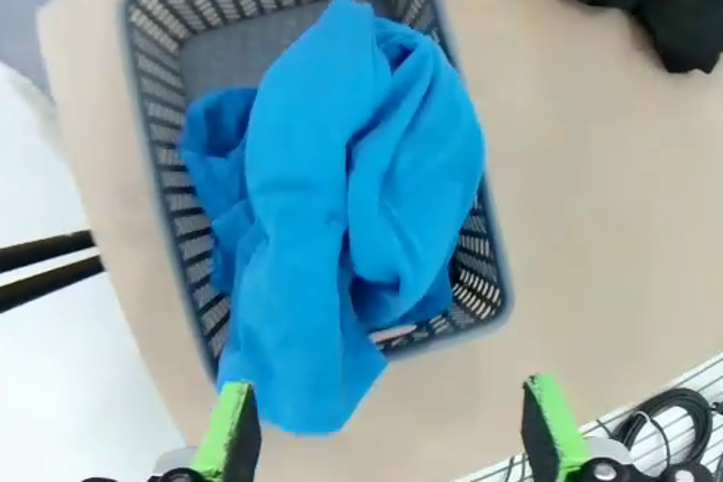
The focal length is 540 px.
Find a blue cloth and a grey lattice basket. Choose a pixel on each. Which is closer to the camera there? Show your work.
Blue cloth: at (336, 175), depth ≈ 25.4 cm
Grey lattice basket: at (207, 24), depth ≈ 41.1 cm
Comparison: 25.4 < 41.1
Answer: blue cloth
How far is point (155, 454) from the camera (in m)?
0.72
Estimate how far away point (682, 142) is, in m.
0.51
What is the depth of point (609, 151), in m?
0.50
